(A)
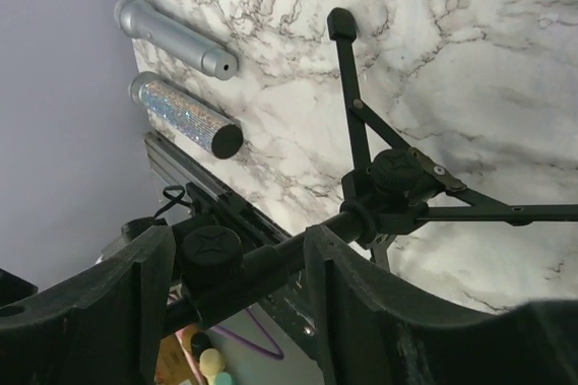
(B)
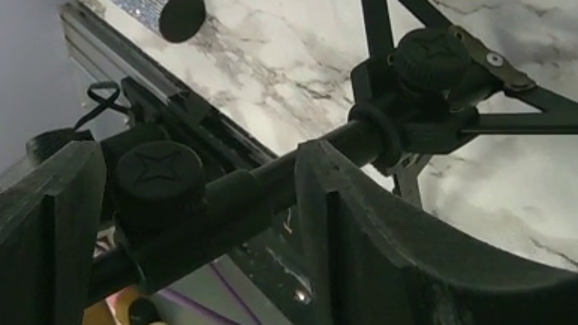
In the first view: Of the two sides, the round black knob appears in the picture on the right.
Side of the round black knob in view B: right.
